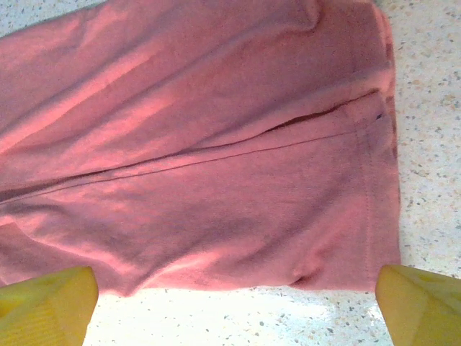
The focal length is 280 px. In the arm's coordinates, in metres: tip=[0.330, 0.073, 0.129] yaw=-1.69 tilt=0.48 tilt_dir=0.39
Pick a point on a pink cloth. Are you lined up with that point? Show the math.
Pink cloth: at (196, 144)
Spot straight below the gripper: (275, 216)
Offset right in the image ≈ -0.060 m
Offset up in the image ≈ 0.054 m
Image right, in the arm's axes = (cos(yaw), sin(yaw)) = (cos(-1.69), sin(-1.69)) = (-0.119, -0.993)
Image up, in the arm's axes = (-sin(yaw), cos(yaw)) = (0.993, -0.119)
Move = offset right · image right + offset up · image up = -0.060 · (-0.119, -0.993) + 0.054 · (0.993, -0.119) = (0.061, 0.053) m
Goal = tip + move = (0.330, 0.073) + (0.061, 0.053) = (0.391, 0.126) m
Distance to move = √(0.061² + 0.053²) = 0.081 m
Lined up (within 0.02 m)? 0.081 ≥ 0.02, so no
